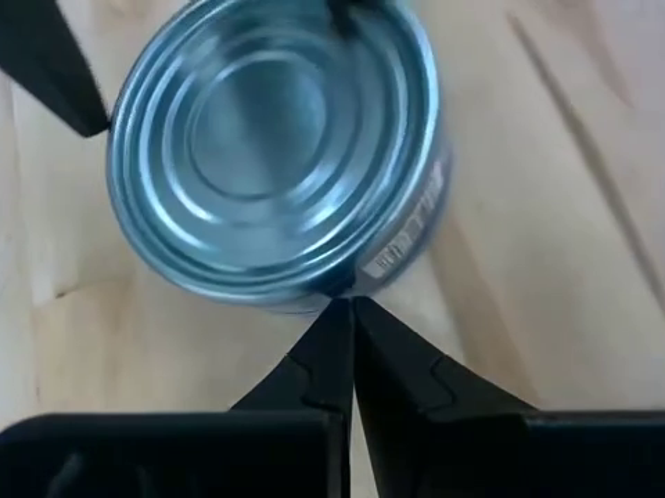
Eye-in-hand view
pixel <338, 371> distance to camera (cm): 7
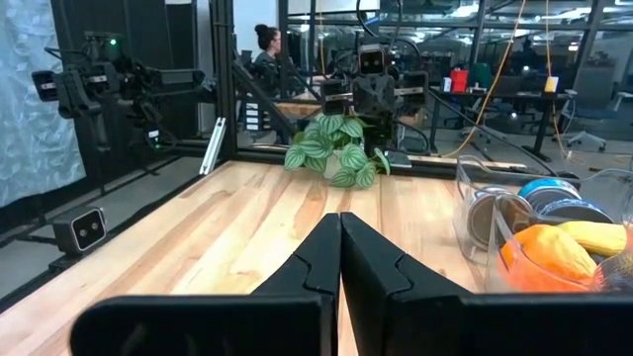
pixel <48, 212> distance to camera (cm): 223
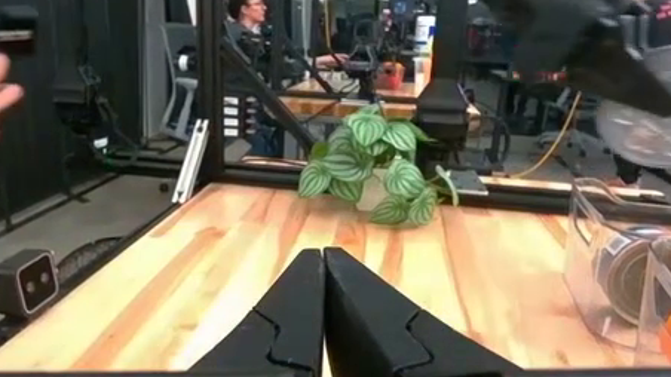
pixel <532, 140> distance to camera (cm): 465
